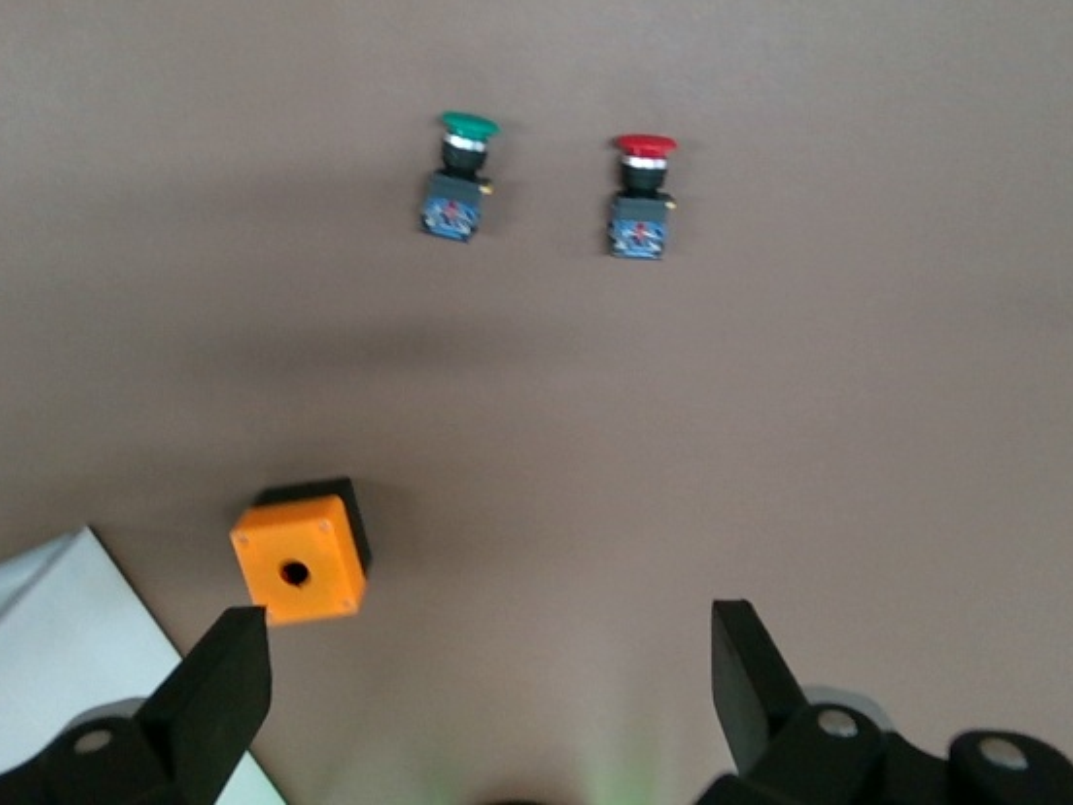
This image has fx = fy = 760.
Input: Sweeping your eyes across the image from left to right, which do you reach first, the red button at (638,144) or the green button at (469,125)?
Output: The green button.
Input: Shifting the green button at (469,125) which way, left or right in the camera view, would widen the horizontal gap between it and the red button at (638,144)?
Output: Left.
